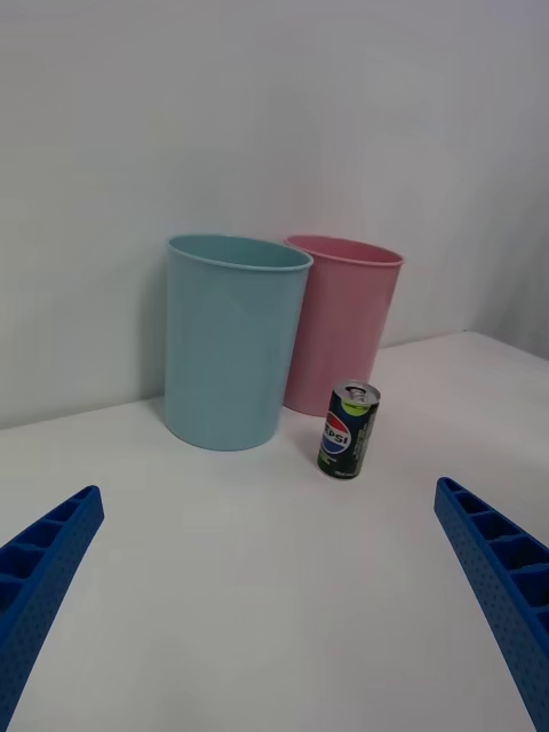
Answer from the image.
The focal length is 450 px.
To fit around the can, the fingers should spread 5 centimetres.
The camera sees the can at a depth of 47 centimetres.
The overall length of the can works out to 11 centimetres.
